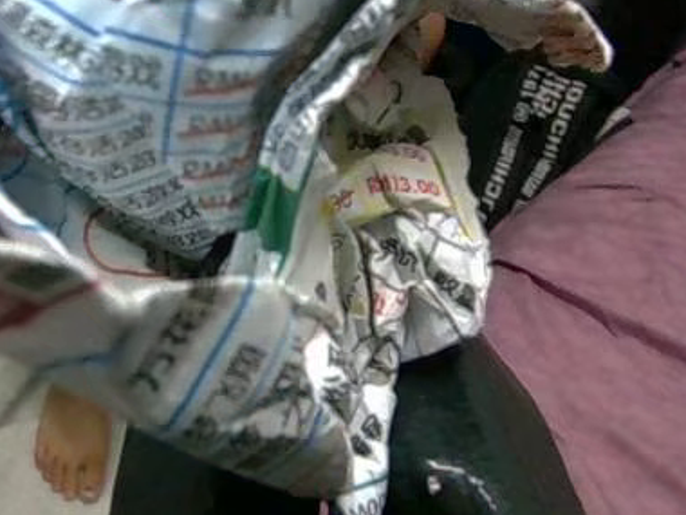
Q1. Depth to the spot at (370, 206), please. Answer in cm. Tell me briefly.
A1. Approximately 6.6 cm.

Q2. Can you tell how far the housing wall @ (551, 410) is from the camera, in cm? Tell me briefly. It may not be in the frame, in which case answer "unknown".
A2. unknown

Q3. Estimate the distance that separates the spot at (141, 492) and the spot at (612, 376). Answer in cm. Tell me briefly.
A3. That's roughly 50.1 cm.

